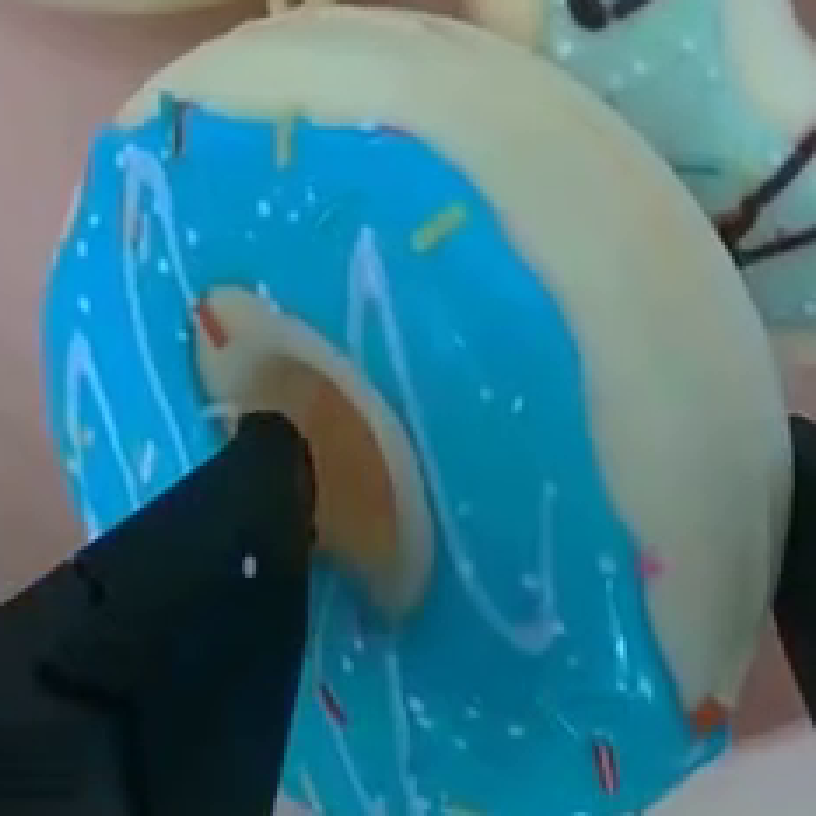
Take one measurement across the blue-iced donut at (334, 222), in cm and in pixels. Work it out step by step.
Physical size: about 7.2 cm
Edges: (170, 72), (695, 769)
Size in pixels = sqrt((695 - 170)^2 + (769 - 72)^2) = 873 px
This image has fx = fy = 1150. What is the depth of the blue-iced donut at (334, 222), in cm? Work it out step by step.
Depth = focal length * physical size / size in pixels = 1150 * 7.2 / 873 = 9.5 cm
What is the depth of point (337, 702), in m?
0.105
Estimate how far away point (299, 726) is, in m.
0.108
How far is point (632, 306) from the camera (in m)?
0.085
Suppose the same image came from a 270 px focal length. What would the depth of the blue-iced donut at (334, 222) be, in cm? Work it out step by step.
Depth = focal length * physical size / size in pixels = 270 * 7.2 / 873 = 2.2 cm
